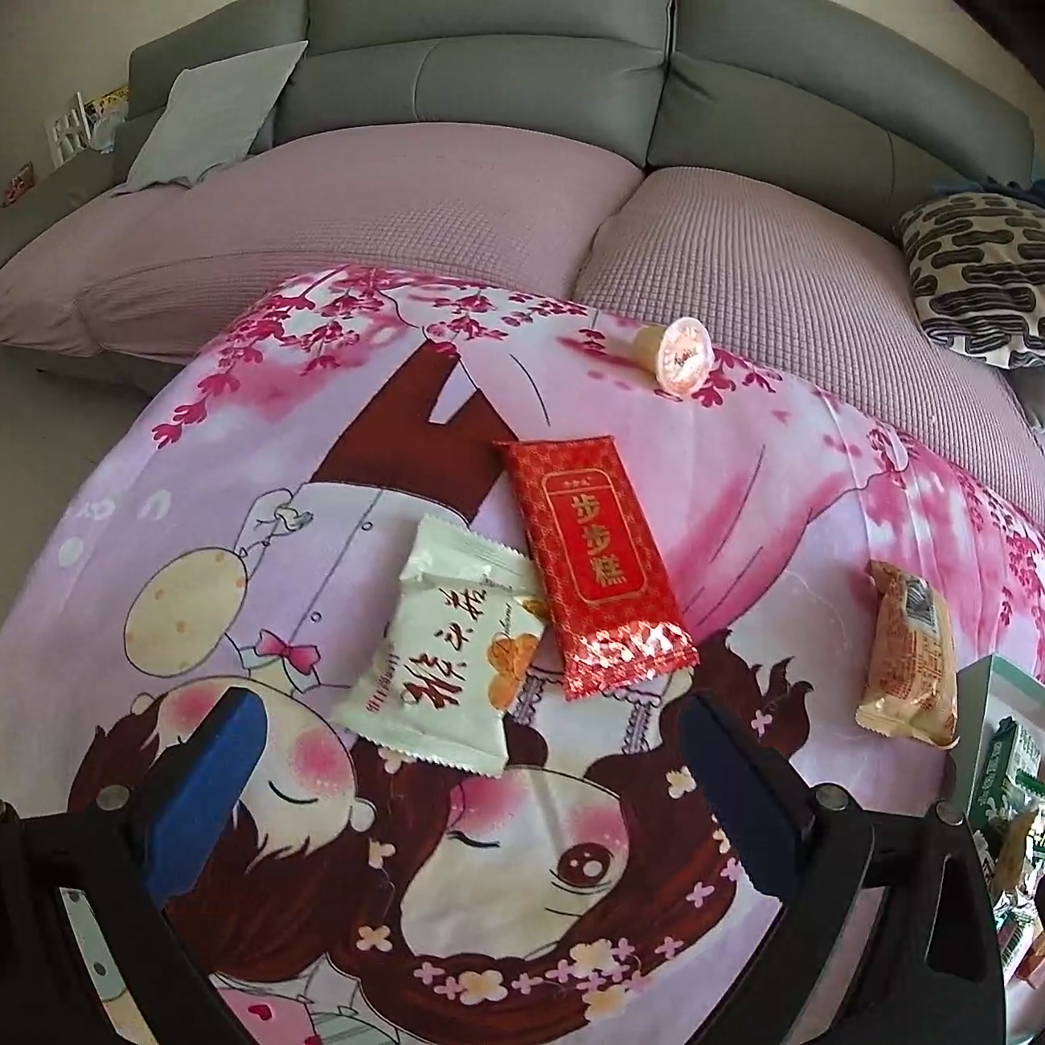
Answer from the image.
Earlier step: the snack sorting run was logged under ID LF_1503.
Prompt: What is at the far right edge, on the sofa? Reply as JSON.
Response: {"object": "black and cream patterned pillow"}

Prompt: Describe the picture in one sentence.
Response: A gripper with blue-tipped jaws hovers over a pink cartoon-print cloth with several packaged snacks on it, in front of a sofa.

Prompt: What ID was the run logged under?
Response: LF_1503

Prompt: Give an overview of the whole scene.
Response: A cloth printed with cartoon children and pink blossoms is spread out in front of a sofa with a grey back and pinkish seat covers. A few wrapped snacks and a small cup lie on the cloth, and an open box of more packets sits at the lower right. Two dark gripper jaws with blue inner pads reach in from the bottom.

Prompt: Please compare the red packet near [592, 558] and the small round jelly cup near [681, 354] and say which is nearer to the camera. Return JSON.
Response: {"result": "red packet"}

